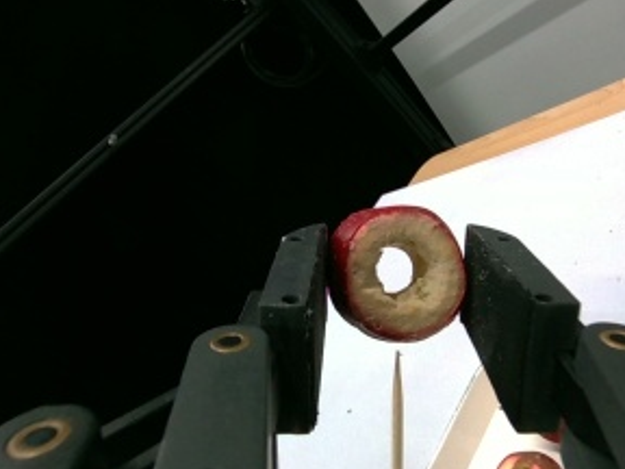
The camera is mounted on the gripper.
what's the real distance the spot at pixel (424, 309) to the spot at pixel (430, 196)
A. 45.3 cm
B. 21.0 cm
A

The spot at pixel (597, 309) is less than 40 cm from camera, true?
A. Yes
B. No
A

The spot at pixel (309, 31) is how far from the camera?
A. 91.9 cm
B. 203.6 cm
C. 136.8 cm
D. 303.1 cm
C

